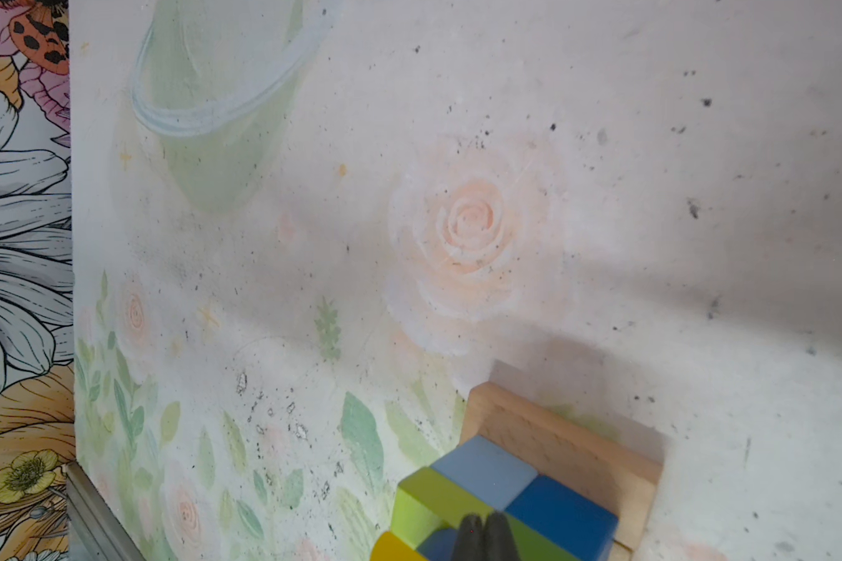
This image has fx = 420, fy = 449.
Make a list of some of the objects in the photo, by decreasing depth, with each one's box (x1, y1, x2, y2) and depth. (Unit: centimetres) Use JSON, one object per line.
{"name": "blue block", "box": [432, 436, 538, 510], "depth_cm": 14.8}
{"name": "wooden block", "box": [461, 382, 662, 550], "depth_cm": 14.0}
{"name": "green block", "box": [390, 467, 493, 549], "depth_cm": 12.9}

